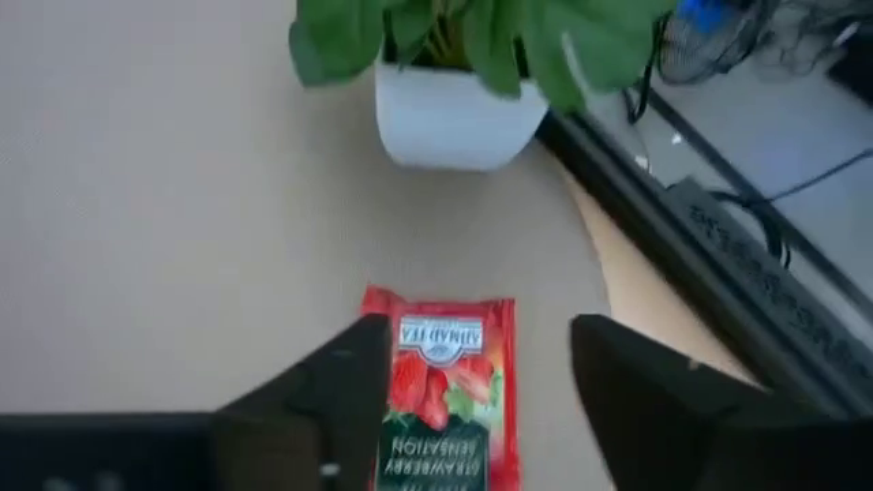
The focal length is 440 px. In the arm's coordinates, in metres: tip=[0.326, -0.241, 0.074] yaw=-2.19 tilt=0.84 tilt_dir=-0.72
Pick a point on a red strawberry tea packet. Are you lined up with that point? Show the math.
Red strawberry tea packet: at (446, 441)
Going straight down, the gripper lands at: (446, 376)
Gap right in the picture ≈ 0.000 m
Gap up in the picture ≈ -0.024 m
Picture right, in the arm's axes = (cos(yaw), sin(yaw)) = (cos(-2.19), sin(-2.19)) = (-0.580, -0.814)
Picture up, in the arm's axes = (-sin(yaw), cos(yaw)) = (0.814, -0.580)
Move = gap right × picture right + gap up × picture up = 0.000 × (-0.580, -0.814) + (-0.024) × (0.814, -0.580) = (-0.020, 0.014) m
Target = tip + move = (0.326, -0.241) + (-0.020, 0.014) = (0.306, -0.227) m
Distance to move = √((-0.020)² + 0.014²) = 0.024 m
Lined up (within 0.02 m)? 0.024 ≥ 0.02, so no
